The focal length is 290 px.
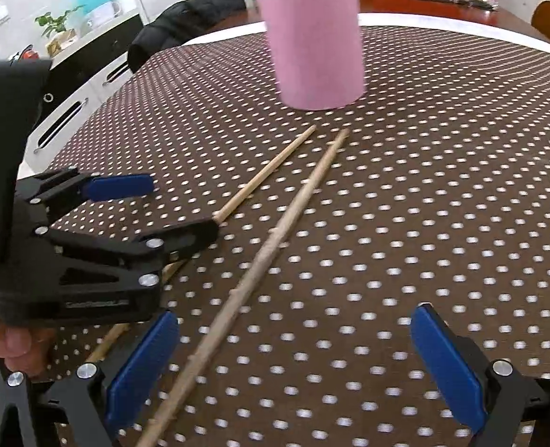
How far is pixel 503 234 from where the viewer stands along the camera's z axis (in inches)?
4.95

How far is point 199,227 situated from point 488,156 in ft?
0.642

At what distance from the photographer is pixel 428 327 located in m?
0.089

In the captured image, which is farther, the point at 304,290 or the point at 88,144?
the point at 88,144

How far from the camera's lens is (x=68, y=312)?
9.1cm

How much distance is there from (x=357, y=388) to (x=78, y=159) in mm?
394

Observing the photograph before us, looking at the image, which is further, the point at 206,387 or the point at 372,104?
the point at 372,104

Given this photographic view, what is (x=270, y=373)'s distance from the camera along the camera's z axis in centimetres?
11.8

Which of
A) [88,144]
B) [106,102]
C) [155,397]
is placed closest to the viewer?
[155,397]

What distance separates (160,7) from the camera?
104.7 centimetres

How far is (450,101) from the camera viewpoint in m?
0.208

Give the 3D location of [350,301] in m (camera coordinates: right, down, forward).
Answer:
(0.035, 0.037, 0.130)

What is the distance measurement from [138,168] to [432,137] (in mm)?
251

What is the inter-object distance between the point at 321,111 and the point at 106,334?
23.3 centimetres

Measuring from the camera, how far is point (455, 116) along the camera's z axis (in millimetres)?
194

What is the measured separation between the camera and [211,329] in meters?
0.134

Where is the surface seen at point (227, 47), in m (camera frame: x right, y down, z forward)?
(-0.086, -0.299, 0.430)
